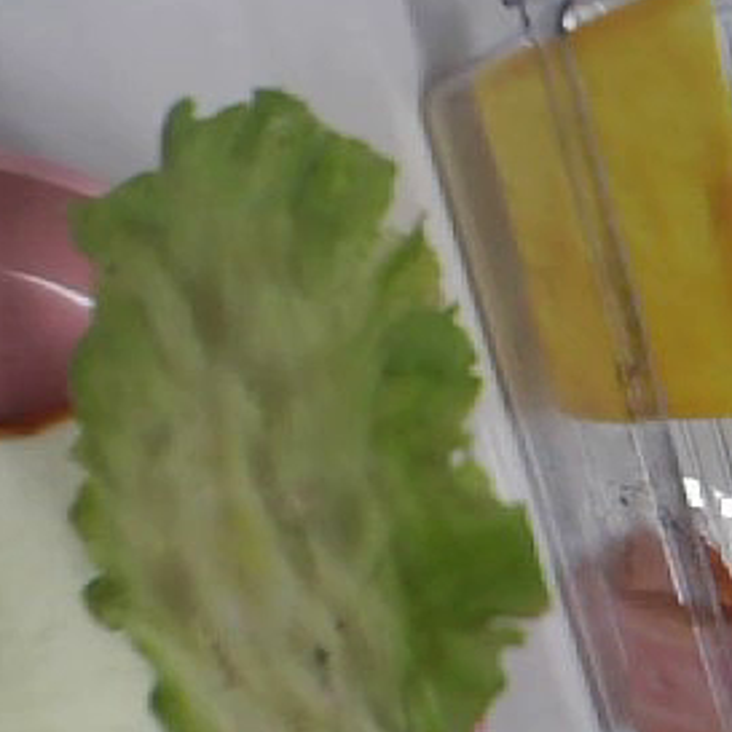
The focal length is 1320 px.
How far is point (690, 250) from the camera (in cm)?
24.5
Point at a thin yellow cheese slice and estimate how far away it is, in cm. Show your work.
Location: (652, 79)
Endpoints: (588, 22), (676, 417)
Apparent size = sqrt((676 - 588)^2 + (417 - 22)^2) = 405 px
Actual size ≈ 7.7 cm
Distance from the camera = focal length * actual size / apparent size = 1320 * 7.7 / 405 = 25.1 cm
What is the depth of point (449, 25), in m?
0.301
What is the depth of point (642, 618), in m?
0.300
